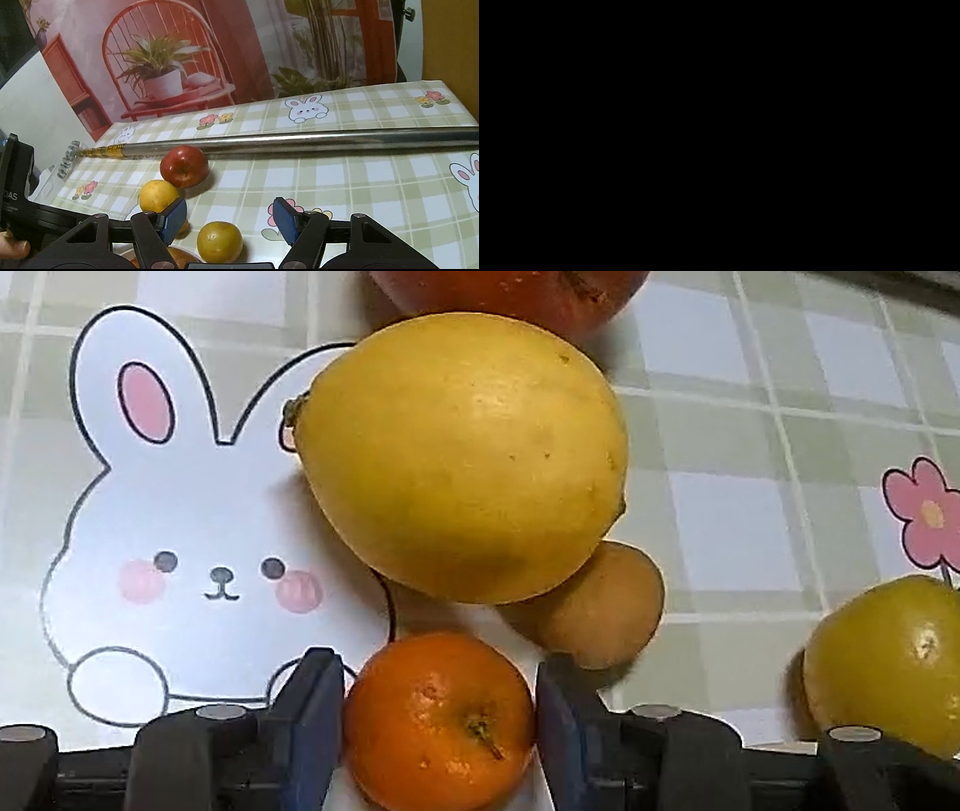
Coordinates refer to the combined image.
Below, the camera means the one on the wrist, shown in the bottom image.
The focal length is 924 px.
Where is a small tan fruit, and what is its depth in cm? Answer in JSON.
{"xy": [606, 608], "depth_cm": 17.3}
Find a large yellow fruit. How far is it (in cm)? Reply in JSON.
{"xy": [465, 461], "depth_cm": 15.4}
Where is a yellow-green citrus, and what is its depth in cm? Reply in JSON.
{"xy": [900, 666], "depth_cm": 16.9}
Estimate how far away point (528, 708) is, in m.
0.155
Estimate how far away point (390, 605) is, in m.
0.180
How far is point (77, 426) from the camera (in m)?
0.177
